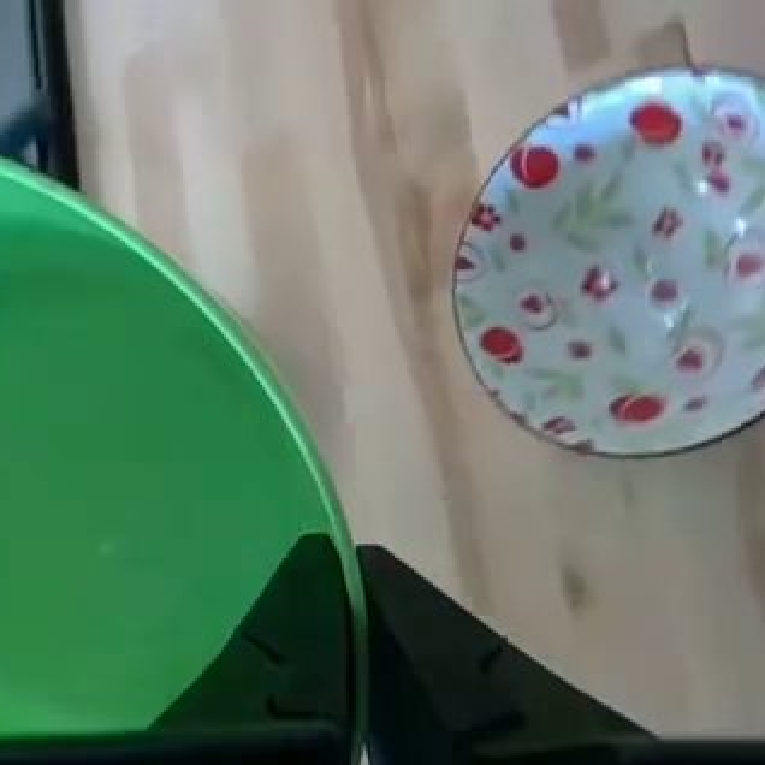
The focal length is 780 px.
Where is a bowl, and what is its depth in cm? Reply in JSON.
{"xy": [660, 253], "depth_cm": 27.6}
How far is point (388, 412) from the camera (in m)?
0.359
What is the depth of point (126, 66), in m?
0.500
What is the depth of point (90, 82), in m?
0.525
